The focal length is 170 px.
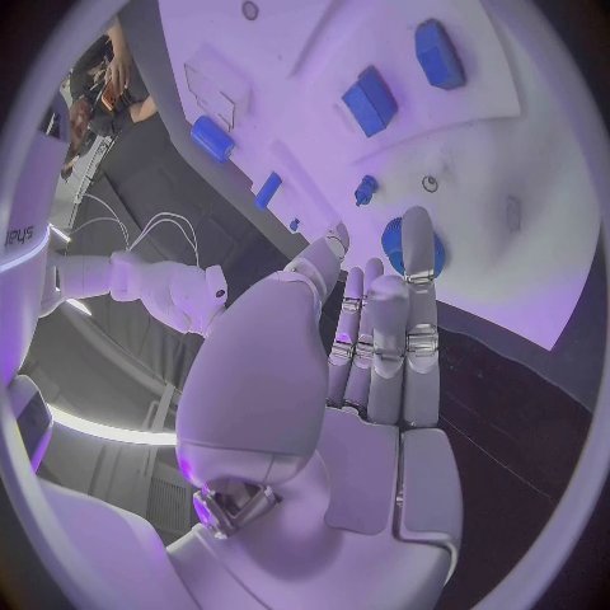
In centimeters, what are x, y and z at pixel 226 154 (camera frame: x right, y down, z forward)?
(-12.2, -18.3, 20.6)

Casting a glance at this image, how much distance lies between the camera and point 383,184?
0.349 feet

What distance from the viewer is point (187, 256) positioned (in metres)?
1.016

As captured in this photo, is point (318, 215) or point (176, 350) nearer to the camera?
point (318, 215)

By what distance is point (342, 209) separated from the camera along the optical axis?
0.544ft

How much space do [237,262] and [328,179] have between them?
1134mm

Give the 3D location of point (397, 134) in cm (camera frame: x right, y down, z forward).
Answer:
(4.8, -7.5, 6.9)

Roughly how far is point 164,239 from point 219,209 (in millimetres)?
420

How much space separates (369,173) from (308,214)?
0.411 feet

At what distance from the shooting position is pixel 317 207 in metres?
0.195

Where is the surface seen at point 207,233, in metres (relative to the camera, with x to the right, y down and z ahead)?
(-0.697, -0.407, 1.043)

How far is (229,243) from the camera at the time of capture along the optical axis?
1107 millimetres

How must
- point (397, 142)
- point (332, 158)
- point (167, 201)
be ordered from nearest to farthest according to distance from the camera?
point (397, 142) < point (332, 158) < point (167, 201)

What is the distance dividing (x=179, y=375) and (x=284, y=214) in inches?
57.62

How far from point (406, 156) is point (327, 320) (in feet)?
3.048

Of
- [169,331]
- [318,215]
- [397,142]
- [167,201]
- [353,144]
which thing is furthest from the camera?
[169,331]

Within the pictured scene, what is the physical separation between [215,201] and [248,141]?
111.3 centimetres

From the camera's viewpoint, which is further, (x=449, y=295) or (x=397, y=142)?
(x=449, y=295)

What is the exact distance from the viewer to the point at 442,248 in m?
0.102

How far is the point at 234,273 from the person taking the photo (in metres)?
1.130

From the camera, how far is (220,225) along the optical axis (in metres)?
1.067

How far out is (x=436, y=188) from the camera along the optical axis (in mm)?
74

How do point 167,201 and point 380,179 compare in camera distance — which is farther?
point 167,201
